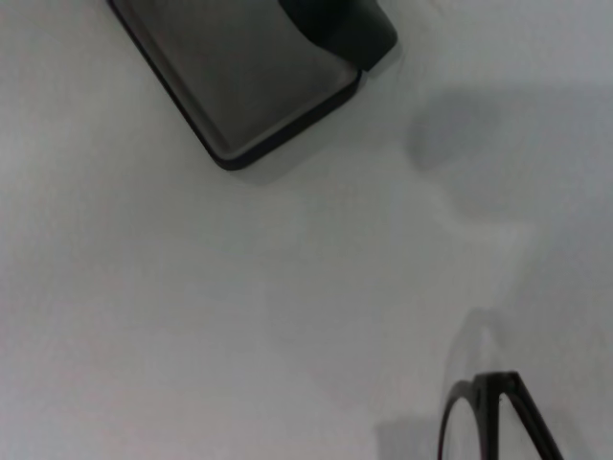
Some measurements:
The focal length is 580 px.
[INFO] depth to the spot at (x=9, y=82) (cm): 24.4
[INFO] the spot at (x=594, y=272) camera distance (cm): 23.2
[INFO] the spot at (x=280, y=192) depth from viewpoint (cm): 23.4
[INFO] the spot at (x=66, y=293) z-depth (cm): 22.7
